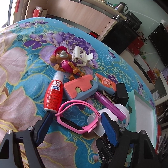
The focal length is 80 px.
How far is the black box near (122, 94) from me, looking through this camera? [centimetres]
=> I'd estimate 17.0 cm.
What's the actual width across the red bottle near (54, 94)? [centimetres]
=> Roughly 2.8 cm.
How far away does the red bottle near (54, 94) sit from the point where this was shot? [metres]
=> 0.118 m from the camera.
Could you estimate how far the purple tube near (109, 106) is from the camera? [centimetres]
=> Somewhere near 14.3 cm.
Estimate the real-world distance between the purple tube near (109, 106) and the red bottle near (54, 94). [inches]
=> 4.1 in or so.
